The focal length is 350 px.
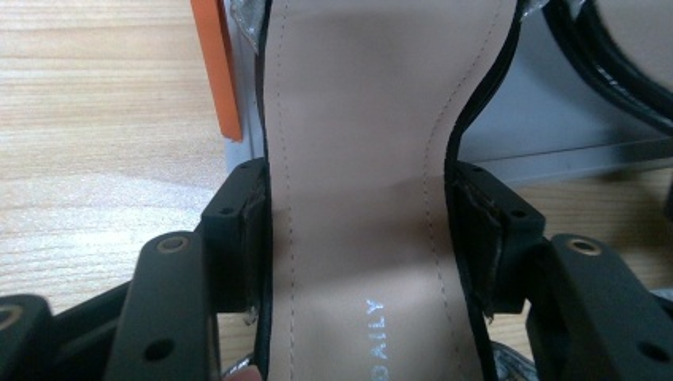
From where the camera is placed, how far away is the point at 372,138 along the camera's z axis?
0.094 m

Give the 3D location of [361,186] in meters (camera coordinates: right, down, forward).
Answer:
(0.007, -0.001, 0.091)

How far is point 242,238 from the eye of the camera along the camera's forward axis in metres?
0.076

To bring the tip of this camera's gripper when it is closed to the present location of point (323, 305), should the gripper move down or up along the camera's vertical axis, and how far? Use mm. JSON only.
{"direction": "down", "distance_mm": 32}

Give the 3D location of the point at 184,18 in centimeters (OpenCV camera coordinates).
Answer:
(-6.7, -7.6, 15.1)

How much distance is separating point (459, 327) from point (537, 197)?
9.2cm

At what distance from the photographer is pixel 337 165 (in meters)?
0.092

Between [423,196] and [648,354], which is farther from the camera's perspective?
[423,196]

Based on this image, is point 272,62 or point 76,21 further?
point 76,21

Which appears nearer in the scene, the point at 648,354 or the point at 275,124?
the point at 648,354

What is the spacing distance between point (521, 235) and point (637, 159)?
0.116 metres

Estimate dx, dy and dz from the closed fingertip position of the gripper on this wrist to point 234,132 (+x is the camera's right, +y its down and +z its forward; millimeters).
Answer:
(-40, -16, 13)

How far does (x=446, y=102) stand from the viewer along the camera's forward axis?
0.094 metres

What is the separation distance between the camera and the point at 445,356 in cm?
7.8

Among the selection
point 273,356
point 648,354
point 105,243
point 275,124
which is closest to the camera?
point 648,354

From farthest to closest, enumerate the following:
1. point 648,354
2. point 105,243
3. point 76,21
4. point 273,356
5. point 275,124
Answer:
point 76,21
point 105,243
point 275,124
point 273,356
point 648,354

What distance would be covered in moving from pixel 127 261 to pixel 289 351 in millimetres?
79

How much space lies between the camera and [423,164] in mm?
92

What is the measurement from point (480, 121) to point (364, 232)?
8.7 cm

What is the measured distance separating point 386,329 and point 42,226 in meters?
0.125

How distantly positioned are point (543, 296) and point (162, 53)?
0.524ft

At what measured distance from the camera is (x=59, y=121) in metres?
0.132

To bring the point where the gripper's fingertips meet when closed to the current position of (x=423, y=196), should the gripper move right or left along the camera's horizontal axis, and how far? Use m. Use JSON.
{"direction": "right", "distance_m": 0.018}

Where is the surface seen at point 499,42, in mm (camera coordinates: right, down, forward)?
(45, -41, 95)

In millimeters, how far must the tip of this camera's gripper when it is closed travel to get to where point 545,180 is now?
88

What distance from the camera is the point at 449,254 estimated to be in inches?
3.38

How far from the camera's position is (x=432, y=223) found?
88 millimetres
